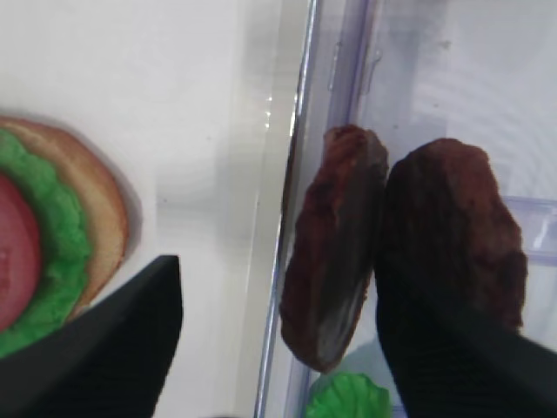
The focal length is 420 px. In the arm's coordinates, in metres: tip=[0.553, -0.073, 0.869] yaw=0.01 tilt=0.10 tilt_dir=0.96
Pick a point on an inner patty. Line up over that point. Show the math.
Inner patty: pixel (336, 295)
Going straight down, the gripper lands at: (278, 278)
Error right in the image ≈ 0.018 m
Error up in the image ≈ -0.006 m
Image right, in the arm's axes = (cos(yaw), sin(yaw)) = (cos(0.01), sin(0.01)) = (1.000, 0.010)
Image up, in the arm's axes = (-sin(yaw), cos(yaw)) = (-0.010, 1.000)
Move = error right × image right + error up × image up = 0.018 × (1.000, 0.010) + (-0.006) × (-0.010, 1.000) = (0.018, -0.006) m
Goal = tip + move = (0.553, -0.073) + (0.018, -0.006) = (0.571, -0.079) m
Distance to move = √(0.018² + (-0.006)²) = 0.019 m
Lined up before moving (within 0.02 m)? 0.019 < 0.02, so yes
